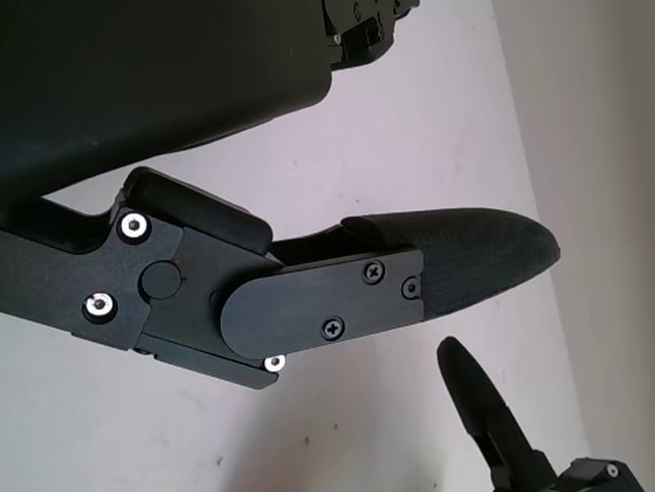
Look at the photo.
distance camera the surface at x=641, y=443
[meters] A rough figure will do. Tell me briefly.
The estimated depth of the surface at x=641, y=443 from the camera is 0.60 meters.
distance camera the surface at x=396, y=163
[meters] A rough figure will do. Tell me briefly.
The estimated depth of the surface at x=396, y=163 from the camera is 0.29 meters.
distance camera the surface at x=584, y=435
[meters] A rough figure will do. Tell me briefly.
The estimated depth of the surface at x=584, y=435 from the camera is 0.55 meters.
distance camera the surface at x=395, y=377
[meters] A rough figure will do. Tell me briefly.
The estimated depth of the surface at x=395, y=377 from the camera is 0.28 meters.
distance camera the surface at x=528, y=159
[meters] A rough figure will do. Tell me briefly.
The estimated depth of the surface at x=528, y=159 from the camera is 0.47 meters.
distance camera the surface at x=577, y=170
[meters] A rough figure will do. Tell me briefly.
The estimated depth of the surface at x=577, y=170 from the camera is 0.47 meters.
